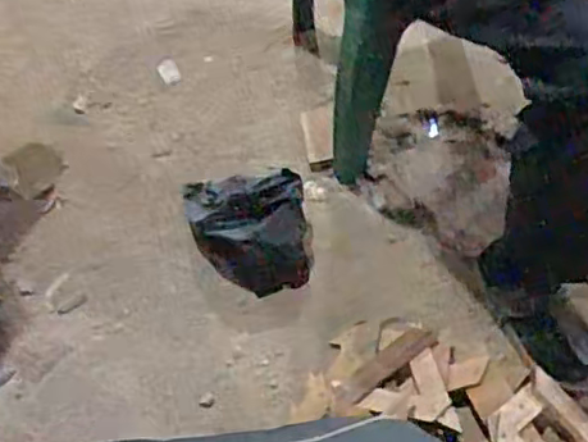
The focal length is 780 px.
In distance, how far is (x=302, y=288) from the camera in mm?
1174

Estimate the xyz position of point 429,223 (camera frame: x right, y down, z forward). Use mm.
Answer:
(217, 5, 1239)

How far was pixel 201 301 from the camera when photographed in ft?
3.85

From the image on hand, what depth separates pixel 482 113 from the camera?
4.465 ft

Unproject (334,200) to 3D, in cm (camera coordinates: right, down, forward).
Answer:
(6.8, -3.3, 129.5)

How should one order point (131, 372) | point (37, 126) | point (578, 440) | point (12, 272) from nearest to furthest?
point (578, 440) → point (131, 372) → point (12, 272) → point (37, 126)

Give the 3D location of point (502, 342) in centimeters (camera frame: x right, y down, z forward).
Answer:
(30.2, 17.6, 110.7)

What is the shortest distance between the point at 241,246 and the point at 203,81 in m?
0.44

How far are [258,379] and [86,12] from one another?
2.839 ft

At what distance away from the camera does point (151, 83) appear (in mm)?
1466

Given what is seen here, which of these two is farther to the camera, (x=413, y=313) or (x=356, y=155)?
(x=356, y=155)

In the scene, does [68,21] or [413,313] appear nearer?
[413,313]

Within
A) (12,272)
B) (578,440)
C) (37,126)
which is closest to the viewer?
(578,440)

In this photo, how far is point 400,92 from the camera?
4.523ft

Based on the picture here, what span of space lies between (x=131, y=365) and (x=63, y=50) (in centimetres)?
69.3

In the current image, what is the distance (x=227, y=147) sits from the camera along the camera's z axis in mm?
1408

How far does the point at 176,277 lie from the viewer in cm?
119.5

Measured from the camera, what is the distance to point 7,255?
1245mm

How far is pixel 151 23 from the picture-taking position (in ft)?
5.11

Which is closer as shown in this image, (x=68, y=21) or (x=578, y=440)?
(x=578, y=440)

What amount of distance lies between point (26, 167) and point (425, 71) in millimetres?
699

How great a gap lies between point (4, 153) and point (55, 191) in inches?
4.51

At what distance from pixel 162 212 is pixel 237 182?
0.494ft
